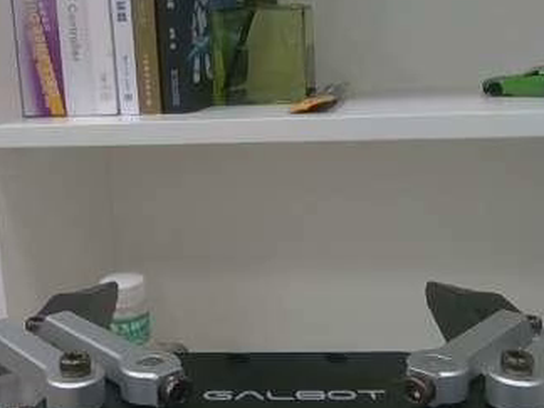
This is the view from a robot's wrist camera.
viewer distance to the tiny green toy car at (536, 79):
550 mm
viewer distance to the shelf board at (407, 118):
481 mm
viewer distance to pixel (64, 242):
677 mm
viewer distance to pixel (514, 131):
470 mm
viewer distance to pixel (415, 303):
764 mm
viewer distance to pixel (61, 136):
526 mm
